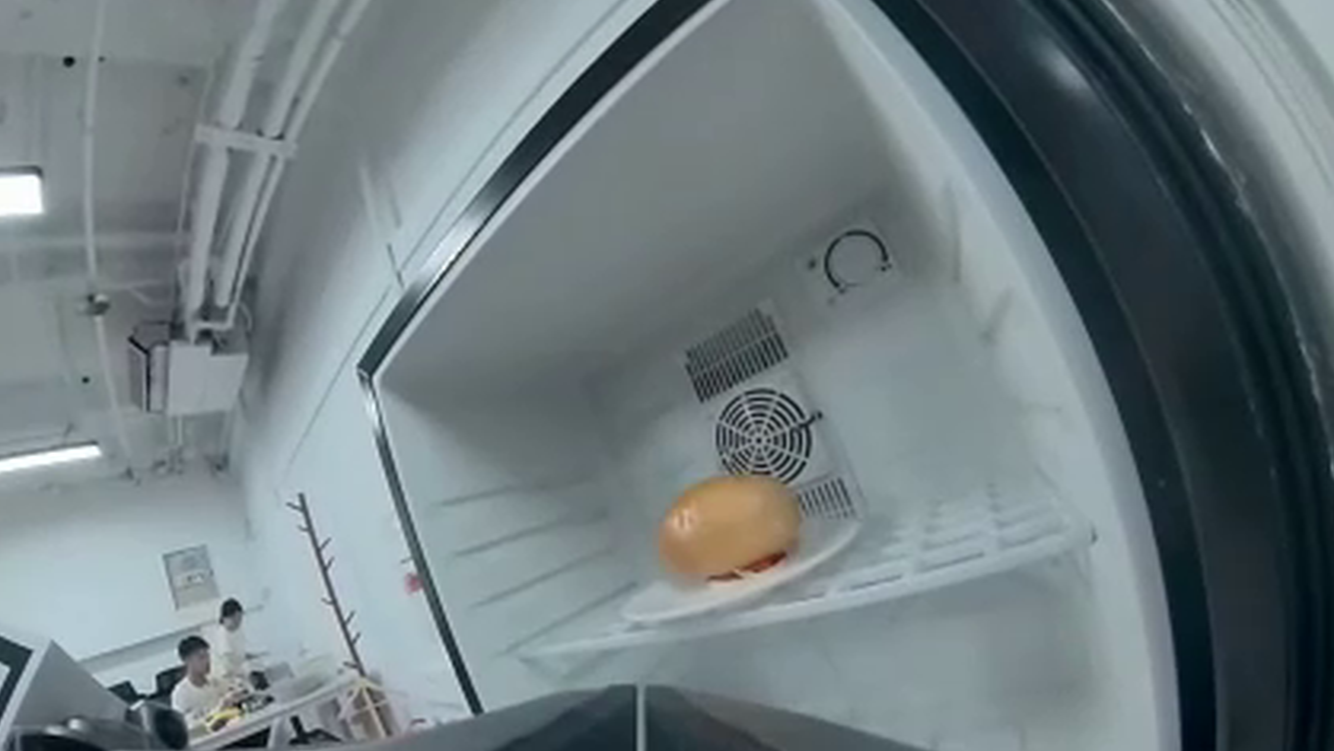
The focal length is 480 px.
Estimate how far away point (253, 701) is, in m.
1.990
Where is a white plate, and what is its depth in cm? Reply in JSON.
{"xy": [797, 561], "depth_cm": 24.4}
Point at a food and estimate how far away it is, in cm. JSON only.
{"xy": [727, 526], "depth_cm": 27.3}
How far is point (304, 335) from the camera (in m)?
2.088
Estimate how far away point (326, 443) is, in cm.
206.4
